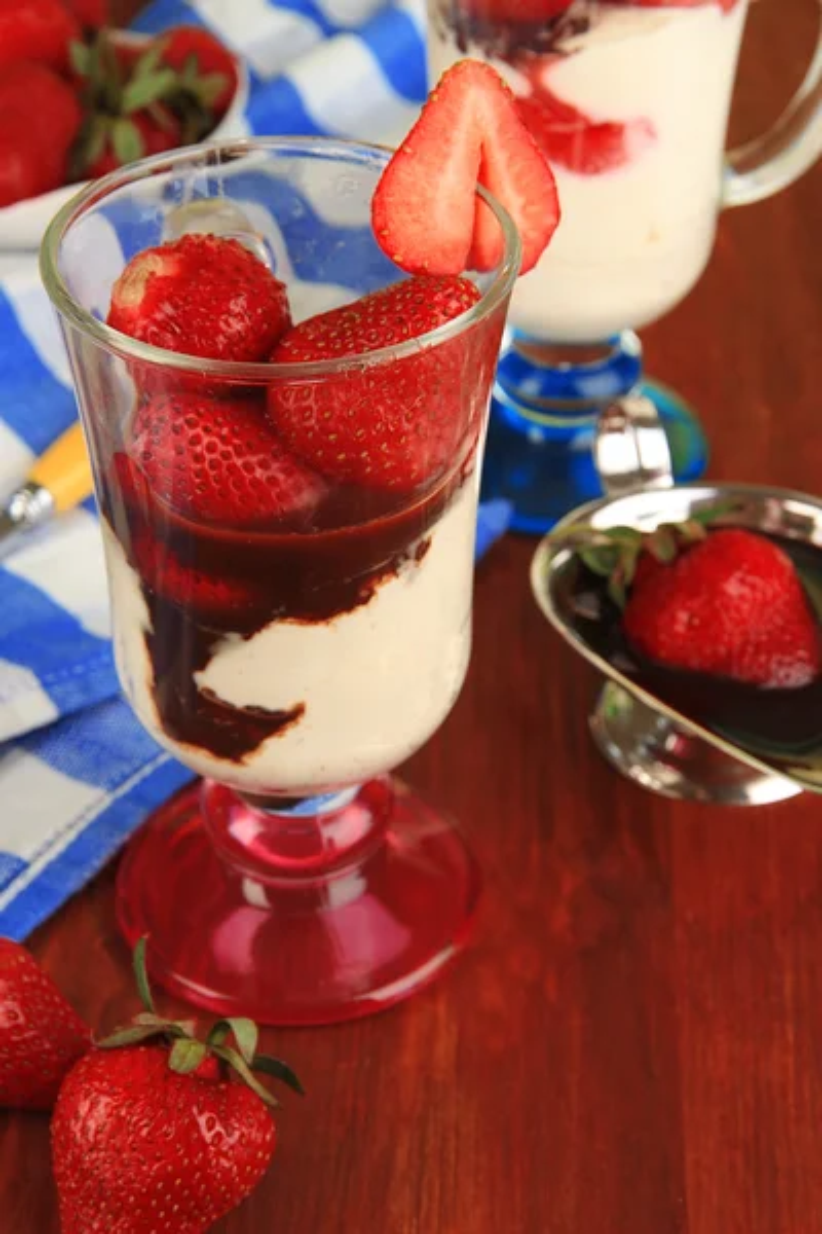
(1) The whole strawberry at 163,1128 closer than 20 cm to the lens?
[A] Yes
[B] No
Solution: [B] No
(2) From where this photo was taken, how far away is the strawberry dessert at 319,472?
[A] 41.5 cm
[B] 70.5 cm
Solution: [A] 41.5 cm
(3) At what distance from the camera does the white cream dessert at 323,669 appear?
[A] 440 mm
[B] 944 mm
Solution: [A] 440 mm
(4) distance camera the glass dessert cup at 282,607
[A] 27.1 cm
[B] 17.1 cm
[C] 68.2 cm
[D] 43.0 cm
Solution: [D] 43.0 cm
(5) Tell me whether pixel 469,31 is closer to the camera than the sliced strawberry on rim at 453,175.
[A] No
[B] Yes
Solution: [A] No
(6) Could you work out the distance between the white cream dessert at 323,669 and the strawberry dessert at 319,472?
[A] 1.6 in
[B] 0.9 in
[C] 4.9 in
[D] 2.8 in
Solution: [A] 1.6 in
